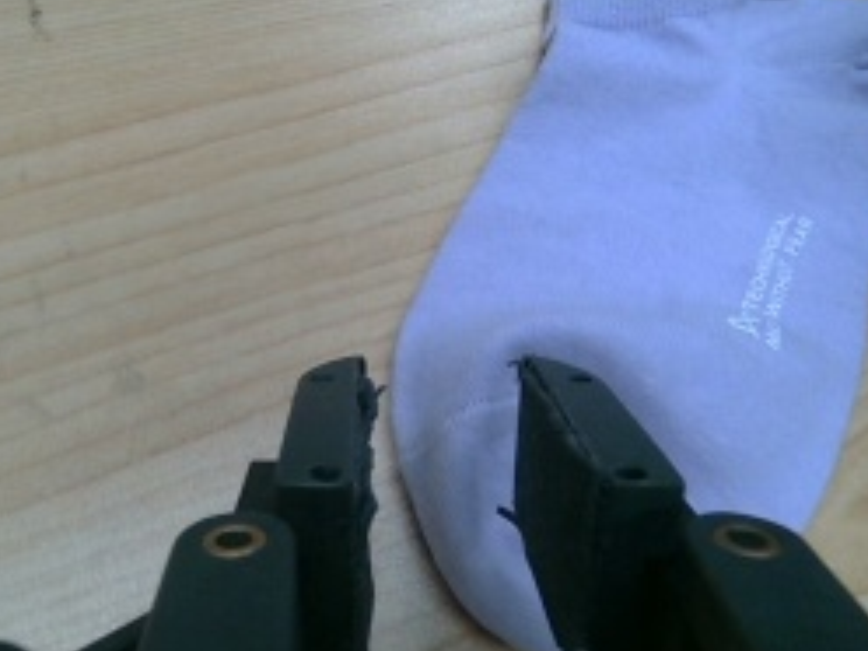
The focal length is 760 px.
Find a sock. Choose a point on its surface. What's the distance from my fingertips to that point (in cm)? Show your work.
Where the fingertips would meet: pixel (429, 428), depth: about 11.4 cm
Sock: pixel (659, 250), depth: about 15.3 cm
Forward = object depth - fingertip depth = 15.3 - 11.4 = 3.9 cm
Right of the fingertips: about 5.0 cm
Down from the fingertips: about -3.3 cm
Straight-line distance = sqrt(forward^2 + right^2 + down^2) = sqrt(3.9^2 + 5.0^2 + (-3.3)^2) = 7.1 cm
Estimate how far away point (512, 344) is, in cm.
12.1
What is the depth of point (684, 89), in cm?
16.9
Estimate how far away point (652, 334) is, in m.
0.130
